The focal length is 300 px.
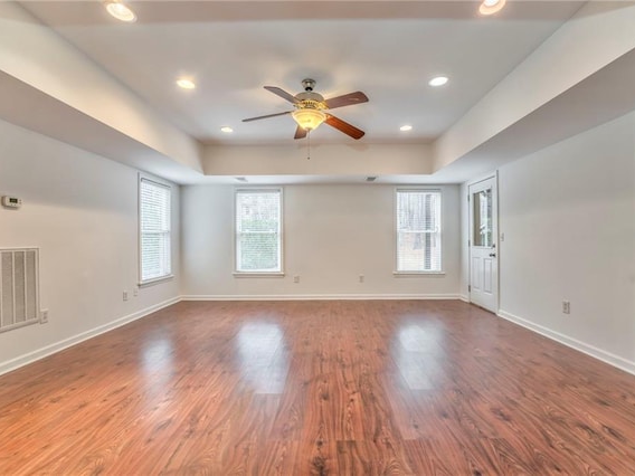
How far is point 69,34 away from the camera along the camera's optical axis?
2.35 m

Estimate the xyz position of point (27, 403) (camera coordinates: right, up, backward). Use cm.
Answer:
(-212, -122, -226)

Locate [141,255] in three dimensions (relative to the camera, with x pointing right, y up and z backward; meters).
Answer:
(-2.78, -0.27, -4.82)

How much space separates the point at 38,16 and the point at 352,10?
2226mm

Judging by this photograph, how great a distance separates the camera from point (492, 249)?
185 inches

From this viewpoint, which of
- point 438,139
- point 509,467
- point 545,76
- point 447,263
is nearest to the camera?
point 509,467

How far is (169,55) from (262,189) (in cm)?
345

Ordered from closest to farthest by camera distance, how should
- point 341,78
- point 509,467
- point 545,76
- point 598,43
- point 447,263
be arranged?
1. point 509,467
2. point 598,43
3. point 545,76
4. point 341,78
5. point 447,263

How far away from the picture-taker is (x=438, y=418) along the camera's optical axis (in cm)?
194

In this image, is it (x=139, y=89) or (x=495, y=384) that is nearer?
(x=495, y=384)

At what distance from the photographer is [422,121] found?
401 centimetres

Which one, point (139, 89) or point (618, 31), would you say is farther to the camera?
point (139, 89)

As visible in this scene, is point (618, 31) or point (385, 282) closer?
point (618, 31)

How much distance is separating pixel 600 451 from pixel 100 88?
180 inches

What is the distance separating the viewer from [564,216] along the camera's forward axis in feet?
10.8

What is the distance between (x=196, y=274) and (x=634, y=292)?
6.31 m

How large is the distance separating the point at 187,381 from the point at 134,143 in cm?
267

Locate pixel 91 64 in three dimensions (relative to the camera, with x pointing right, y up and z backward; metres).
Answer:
(-1.98, 1.53, -2.68)

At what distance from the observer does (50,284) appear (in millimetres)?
3299

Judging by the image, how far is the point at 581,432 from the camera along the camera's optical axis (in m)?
1.75

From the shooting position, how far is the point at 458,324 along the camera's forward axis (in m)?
4.09

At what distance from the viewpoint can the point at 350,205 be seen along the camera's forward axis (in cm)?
590

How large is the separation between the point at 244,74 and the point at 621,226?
383cm
